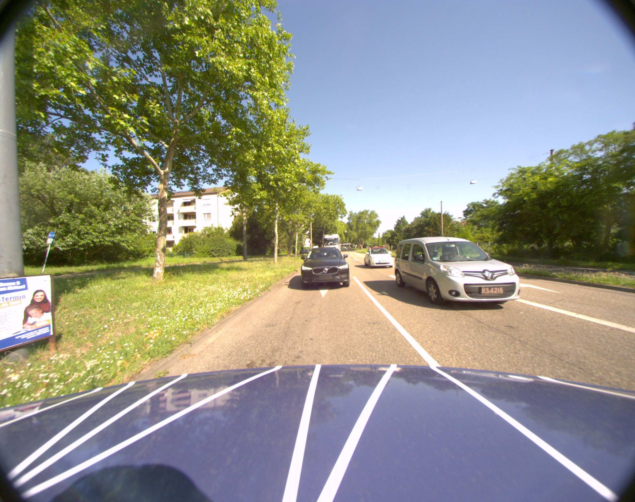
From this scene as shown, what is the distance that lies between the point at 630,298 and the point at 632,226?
17711mm

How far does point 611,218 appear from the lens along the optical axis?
605 inches

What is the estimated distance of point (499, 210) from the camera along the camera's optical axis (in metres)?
21.0

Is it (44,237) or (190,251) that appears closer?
(44,237)

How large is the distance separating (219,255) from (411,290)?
109ft

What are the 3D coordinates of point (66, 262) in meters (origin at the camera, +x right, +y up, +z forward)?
(-25.71, -0.95, 22.68)

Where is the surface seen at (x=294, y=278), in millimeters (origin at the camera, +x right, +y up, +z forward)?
(-1426, -1466, 12906)

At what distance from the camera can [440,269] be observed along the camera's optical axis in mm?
5834

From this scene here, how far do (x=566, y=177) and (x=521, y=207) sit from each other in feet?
10.9

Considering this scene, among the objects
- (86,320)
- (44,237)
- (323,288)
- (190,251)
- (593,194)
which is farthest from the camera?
(190,251)

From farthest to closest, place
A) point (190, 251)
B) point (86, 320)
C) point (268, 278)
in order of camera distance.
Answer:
point (190, 251)
point (268, 278)
point (86, 320)

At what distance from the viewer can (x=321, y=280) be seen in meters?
8.39

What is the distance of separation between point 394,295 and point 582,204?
20303mm

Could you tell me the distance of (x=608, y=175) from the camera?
1442 centimetres

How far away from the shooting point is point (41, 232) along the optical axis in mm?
16801

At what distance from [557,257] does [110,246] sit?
128 feet

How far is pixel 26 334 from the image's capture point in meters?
2.94

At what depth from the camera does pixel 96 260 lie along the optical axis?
2118 cm

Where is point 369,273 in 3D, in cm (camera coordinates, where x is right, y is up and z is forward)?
(321, -124, 1406)

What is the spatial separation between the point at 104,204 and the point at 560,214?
37987 millimetres

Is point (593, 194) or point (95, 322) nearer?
point (95, 322)

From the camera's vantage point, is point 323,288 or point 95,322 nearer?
point 95,322

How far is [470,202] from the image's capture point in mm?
57281
